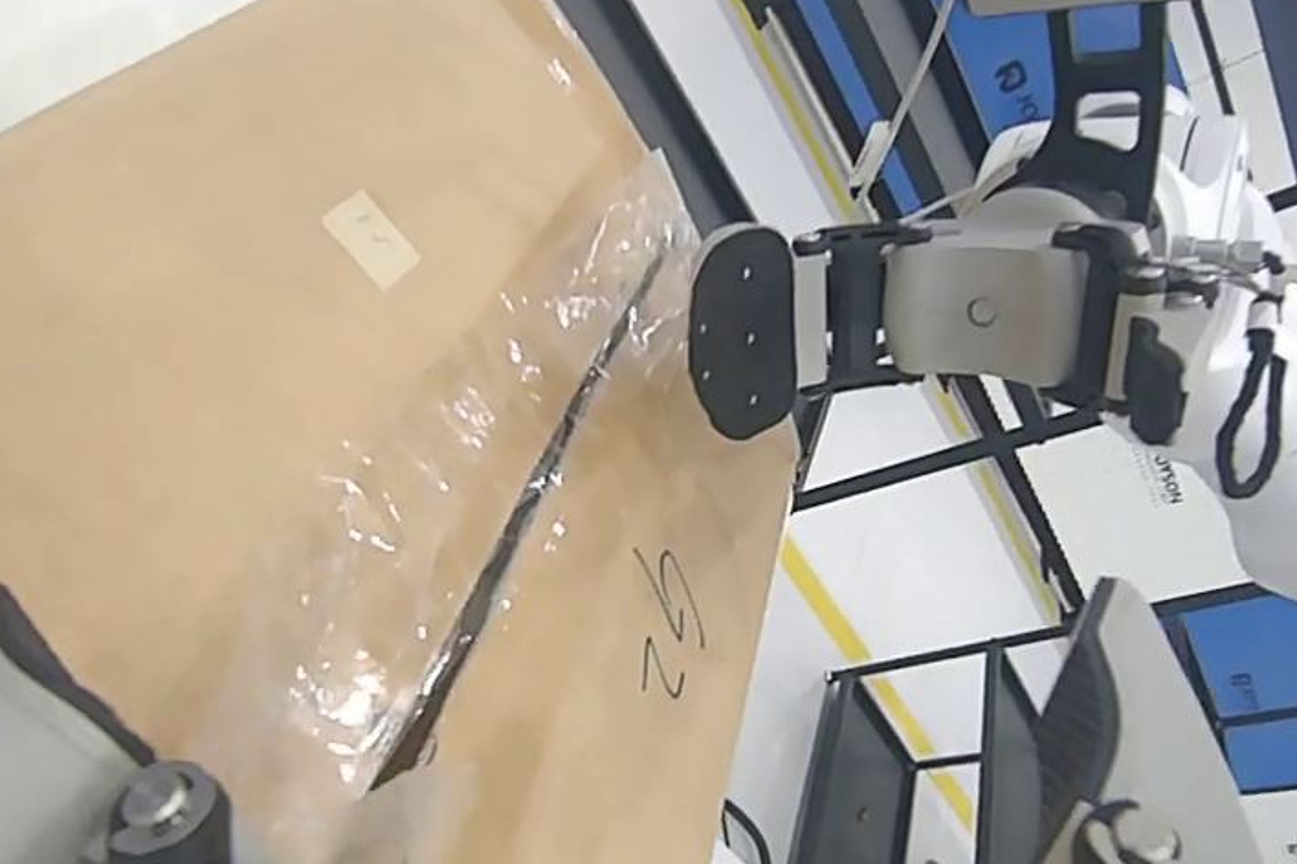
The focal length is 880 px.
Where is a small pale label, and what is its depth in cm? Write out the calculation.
Pixel: (362, 228)
Edges: (341, 204), (404, 275)
Size in pixels = sqrt((404 - 341)**2 + (275 - 204)**2) = 95 px
Physical size ~ 2.0 cm
Depth = focal length * physical size / size in pixels = 880 * 2.0 / 95 = 18.5 cm
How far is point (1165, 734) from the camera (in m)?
0.099
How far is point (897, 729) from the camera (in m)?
2.239
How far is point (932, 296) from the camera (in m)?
0.255
